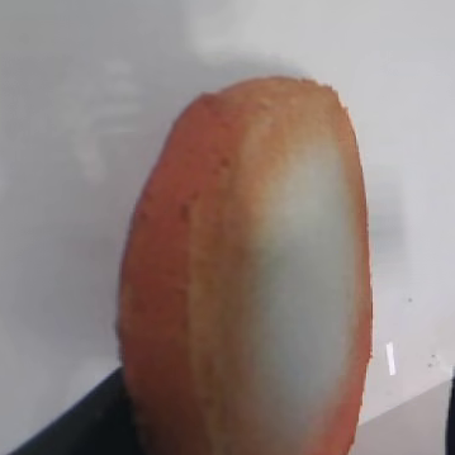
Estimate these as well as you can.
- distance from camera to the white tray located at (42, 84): 13.7cm
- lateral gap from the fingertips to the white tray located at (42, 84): 5.7cm left
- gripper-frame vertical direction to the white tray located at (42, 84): up
